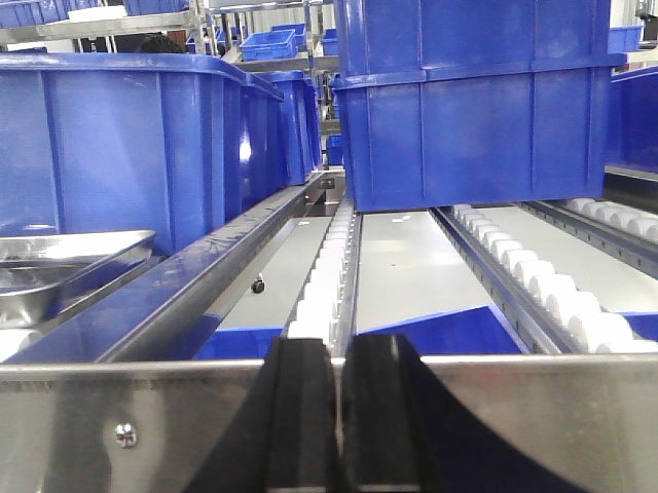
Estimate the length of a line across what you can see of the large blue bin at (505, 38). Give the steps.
Real size: about 32.7 cm
Edge pixels: (338, 38), (608, 38)
Size in the image = 608 - 338 = 270 px
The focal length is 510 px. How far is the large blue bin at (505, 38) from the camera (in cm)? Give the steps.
Depth = focal length * real size / size in the image = 510 * 32.7 / 270 = 61.8 cm
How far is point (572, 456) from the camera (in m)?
0.16
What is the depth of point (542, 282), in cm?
34.8
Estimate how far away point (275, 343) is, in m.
0.11
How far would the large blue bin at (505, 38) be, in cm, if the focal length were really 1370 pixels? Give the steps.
Depth = focal length * real size / size in the image = 1370 * 32.7 / 270 = 165.9 cm
